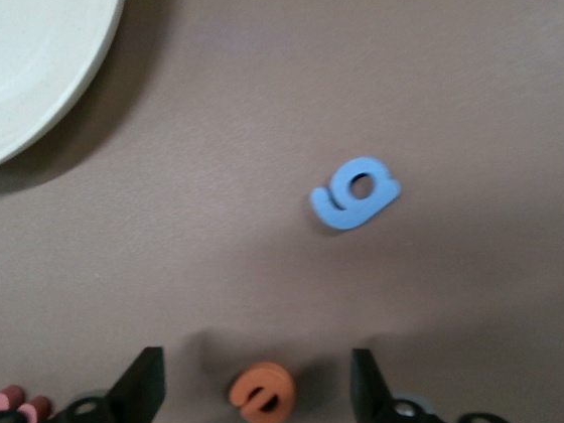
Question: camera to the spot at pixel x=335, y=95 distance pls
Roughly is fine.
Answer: 168 mm

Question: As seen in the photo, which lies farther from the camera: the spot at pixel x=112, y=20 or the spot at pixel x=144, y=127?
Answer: The spot at pixel x=144, y=127

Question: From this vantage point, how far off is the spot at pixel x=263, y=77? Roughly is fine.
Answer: 171 mm

